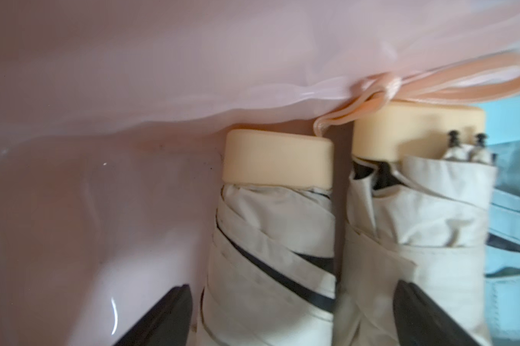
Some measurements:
**Is it true that the pale teal umbrella at pixel <515, 251> is anywhere but the left half of the image?**
yes

**Sweeping across the image from its right edge, which of the cream umbrella at pixel <275, 243> or the pale teal umbrella at pixel <515, 251> would the gripper draw level with first?**
the pale teal umbrella

